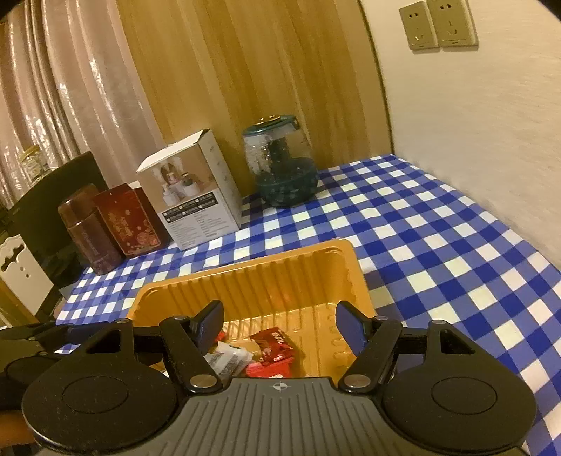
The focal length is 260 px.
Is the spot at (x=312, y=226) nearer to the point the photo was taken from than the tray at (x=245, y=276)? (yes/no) No
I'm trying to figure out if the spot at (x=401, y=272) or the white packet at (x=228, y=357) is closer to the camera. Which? Looks like the white packet at (x=228, y=357).
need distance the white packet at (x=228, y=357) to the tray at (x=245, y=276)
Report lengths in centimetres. They're about 9.0 centimetres apart.
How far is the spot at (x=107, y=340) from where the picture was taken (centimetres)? Maybe 7.0 centimetres.
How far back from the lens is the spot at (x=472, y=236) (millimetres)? Around 291 millimetres.
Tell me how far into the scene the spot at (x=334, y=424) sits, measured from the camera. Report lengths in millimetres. Close to 44 millimetres.
